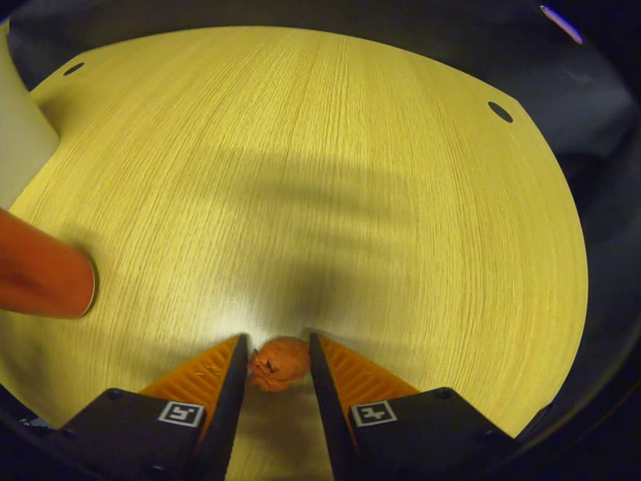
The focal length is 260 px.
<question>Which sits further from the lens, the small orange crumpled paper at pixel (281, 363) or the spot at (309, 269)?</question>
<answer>the spot at (309, 269)</answer>
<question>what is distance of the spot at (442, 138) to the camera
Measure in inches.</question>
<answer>9.0 inches</answer>
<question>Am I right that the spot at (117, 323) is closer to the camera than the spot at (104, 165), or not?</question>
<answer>yes</answer>
